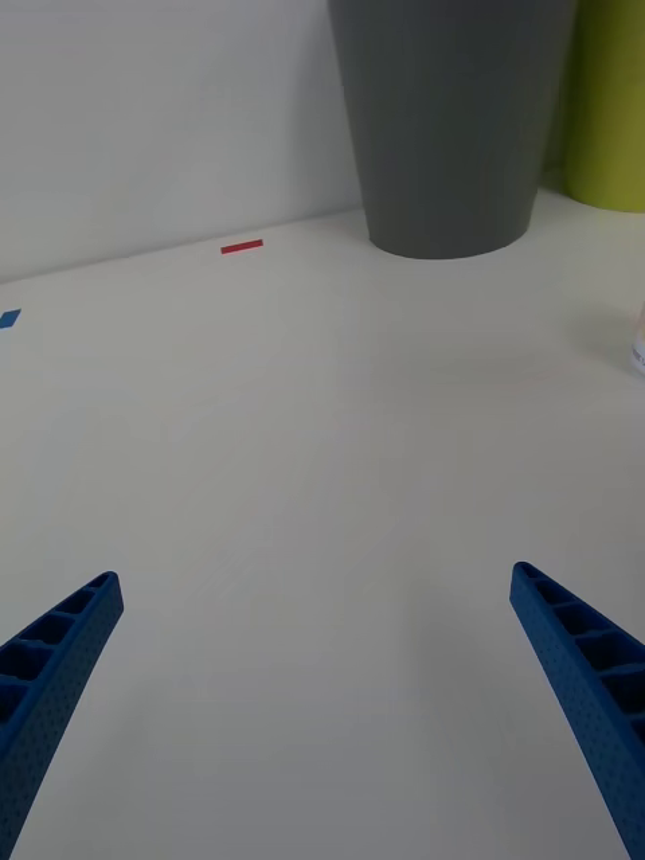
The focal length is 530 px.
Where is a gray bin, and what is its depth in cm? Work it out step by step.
Position in the image: (449, 126)
Edges: (351, 129), (548, 129)
Apparent size = 548 − 351 = 197 px
Actual size ≈ 16.3 cm
Distance from the camera = focal length × actual size / apparent size = 530 × 16.3 / 197 = 43.9 cm
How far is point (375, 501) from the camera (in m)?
0.27
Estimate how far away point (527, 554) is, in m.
0.23
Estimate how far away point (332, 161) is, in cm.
56.9
